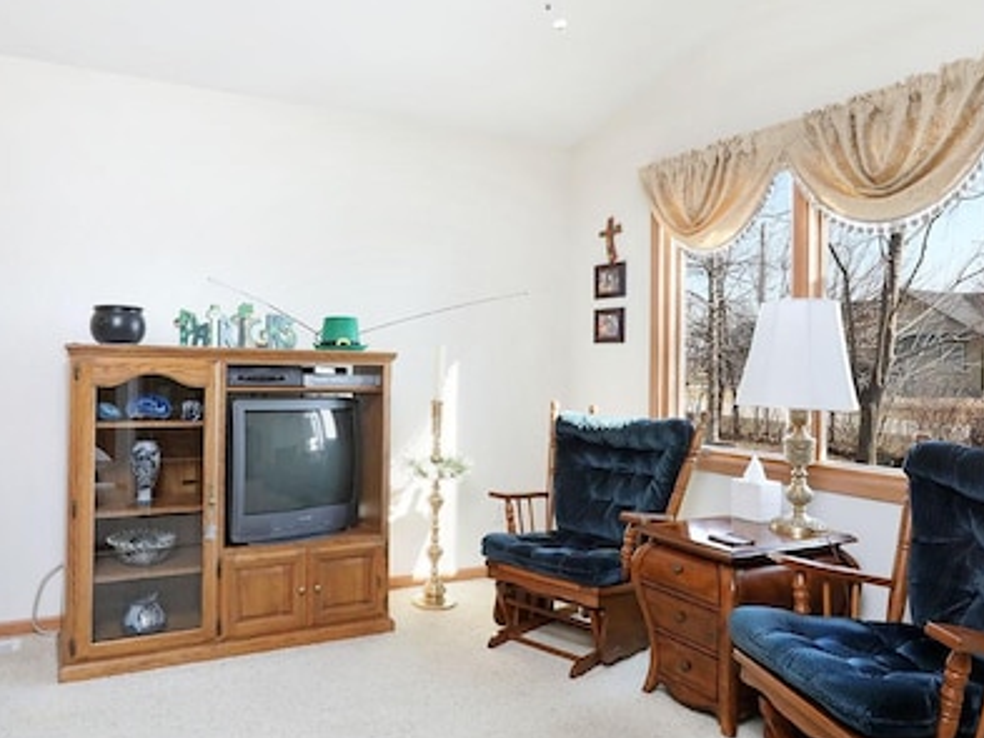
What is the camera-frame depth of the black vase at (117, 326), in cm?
320.9
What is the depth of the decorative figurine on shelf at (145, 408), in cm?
321.9
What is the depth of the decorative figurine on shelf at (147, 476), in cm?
325.0
